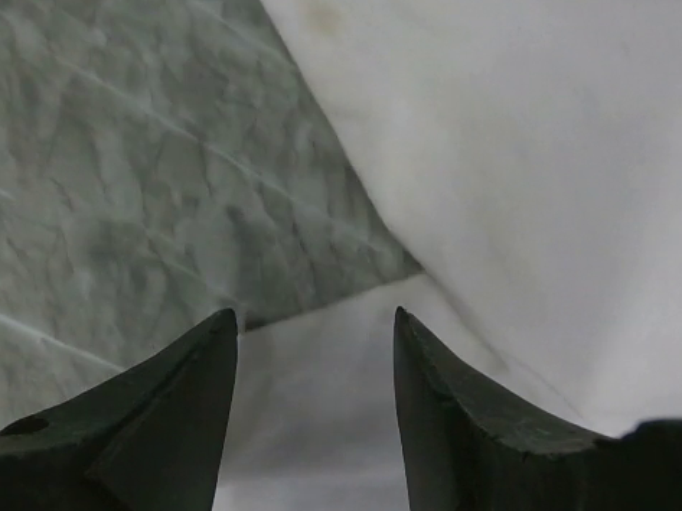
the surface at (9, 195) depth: 0.152 metres
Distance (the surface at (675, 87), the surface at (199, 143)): 0.118 metres
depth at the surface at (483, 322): 0.163 metres
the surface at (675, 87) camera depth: 0.136 metres
